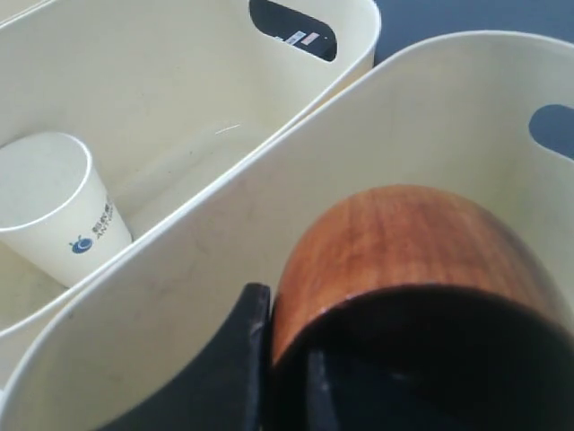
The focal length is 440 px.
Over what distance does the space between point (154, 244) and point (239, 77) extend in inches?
8.66

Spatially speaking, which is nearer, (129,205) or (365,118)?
(365,118)

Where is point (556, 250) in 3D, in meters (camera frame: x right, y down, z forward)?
(0.146, 0.029, 0.241)

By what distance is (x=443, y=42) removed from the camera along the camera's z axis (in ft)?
0.690

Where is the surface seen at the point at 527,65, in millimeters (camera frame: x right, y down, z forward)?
(113, -61, 208)

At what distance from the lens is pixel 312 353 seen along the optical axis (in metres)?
0.081

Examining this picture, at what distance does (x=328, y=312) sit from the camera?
83 millimetres

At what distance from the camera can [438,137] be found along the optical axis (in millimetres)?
240

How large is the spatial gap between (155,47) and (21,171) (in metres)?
0.118

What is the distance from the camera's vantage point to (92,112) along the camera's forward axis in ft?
0.976

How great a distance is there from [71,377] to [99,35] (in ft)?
0.707

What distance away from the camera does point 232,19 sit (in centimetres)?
30.5

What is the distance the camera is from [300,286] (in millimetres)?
95

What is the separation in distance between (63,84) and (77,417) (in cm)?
20.6

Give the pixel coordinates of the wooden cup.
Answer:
[404,237]

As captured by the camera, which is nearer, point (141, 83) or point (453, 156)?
point (453, 156)

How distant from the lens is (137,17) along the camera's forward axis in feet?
0.946

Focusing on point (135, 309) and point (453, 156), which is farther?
point (453, 156)
